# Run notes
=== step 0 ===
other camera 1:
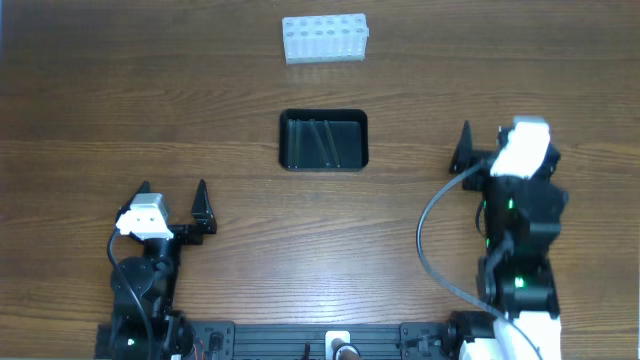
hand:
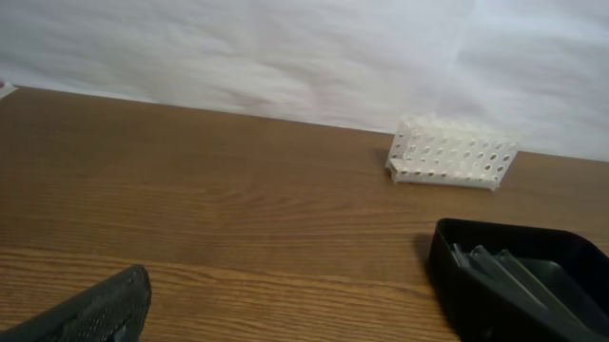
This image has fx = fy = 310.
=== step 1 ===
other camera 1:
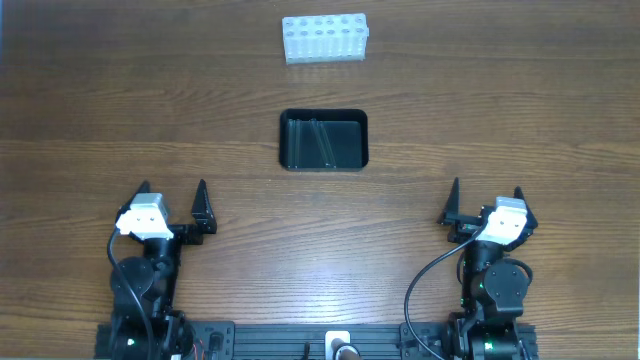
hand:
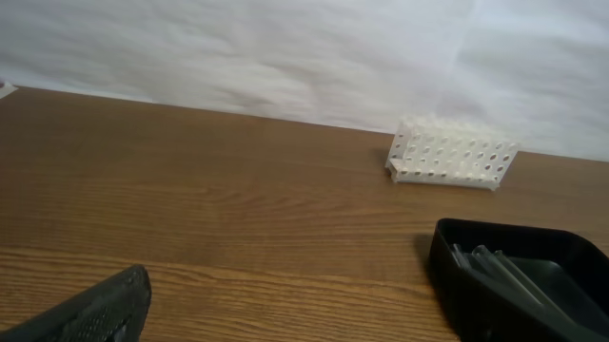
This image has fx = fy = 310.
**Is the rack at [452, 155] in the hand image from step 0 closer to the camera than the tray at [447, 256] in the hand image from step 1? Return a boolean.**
false

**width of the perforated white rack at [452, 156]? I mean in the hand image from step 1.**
3.9 inches

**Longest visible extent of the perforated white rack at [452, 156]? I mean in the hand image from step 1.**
7.1 inches

